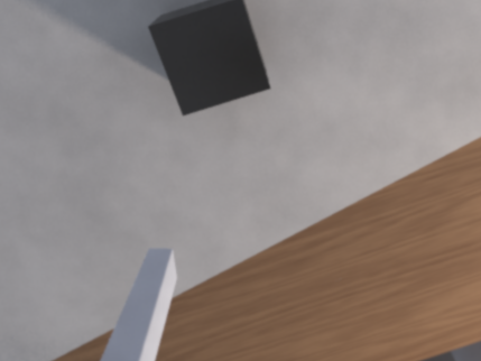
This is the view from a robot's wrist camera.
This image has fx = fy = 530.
Weighing the block at pixel <210, 53> against the spot at <285, 315>, the one closer to the hand is the block at pixel <210, 53>.
Measured along the approach axis, the fingertips are short of the spot at <436, 90> by 17.5 cm.
The left/right gap between the gripper fingers and the spot at <436, 90> measures 6.6 cm right.
